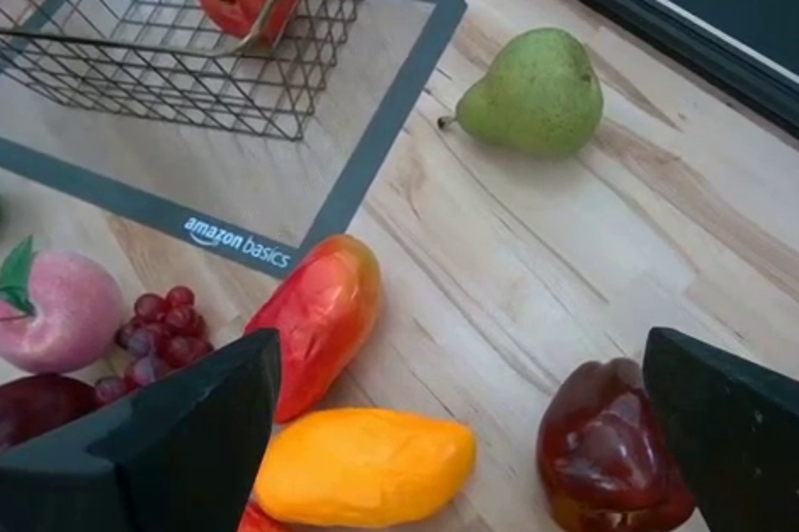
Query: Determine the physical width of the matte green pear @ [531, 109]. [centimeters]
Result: Roughly 7.8 cm
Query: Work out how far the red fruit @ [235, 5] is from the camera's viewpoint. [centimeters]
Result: Roughly 41.0 cm
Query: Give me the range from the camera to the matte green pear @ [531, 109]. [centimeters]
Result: Roughly 34.0 cm
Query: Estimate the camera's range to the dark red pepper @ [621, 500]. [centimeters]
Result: Roughly 23.4 cm
